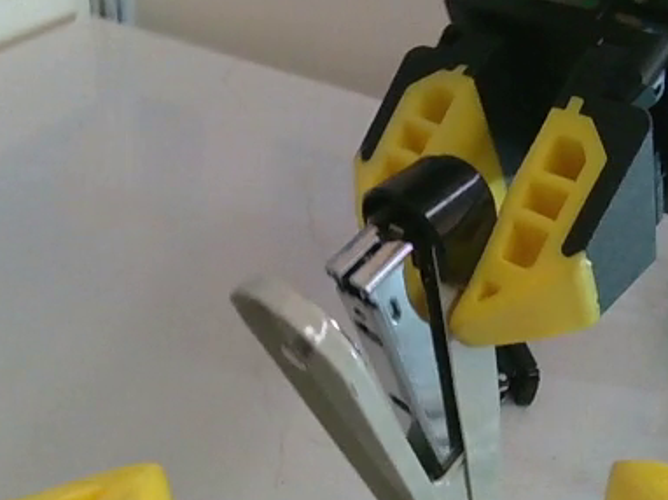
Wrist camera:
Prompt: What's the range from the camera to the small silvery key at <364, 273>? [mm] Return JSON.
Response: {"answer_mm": null}

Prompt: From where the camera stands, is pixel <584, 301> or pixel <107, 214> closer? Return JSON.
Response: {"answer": "pixel <584, 301>"}

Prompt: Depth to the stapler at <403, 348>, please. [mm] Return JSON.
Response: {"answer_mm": 173}

